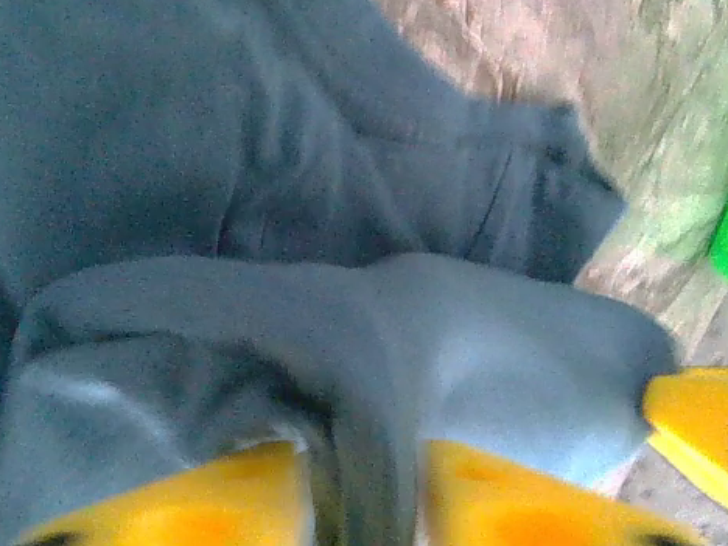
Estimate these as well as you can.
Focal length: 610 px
Q: closer one? the spot at 613,69 / the spot at 367,64
A: The spot at 367,64.
Q: Taking depth into account, what's the distance between the spot at 319,392 and the spot at 367,204?
A: 101 mm.
Q: Does the gap between the lens and the spot at 367,204 exceed 400 mm?
A: No.
Q: What's the distance to the spot at 319,392 from the camera position?
A: 94 mm.
Q: Is the spot at 41,324 more distant from the camera than 91 mm?
A: Yes.
Q: How far does the spot at 128,456 lie from the point of view of this shot?
A: 119 mm.
Q: In this picture, how far from the camera is the spot at 276,455?
A: 84 mm.
Q: What's the distance between the spot at 128,456 and the spot at 276,455?
A: 50 mm.
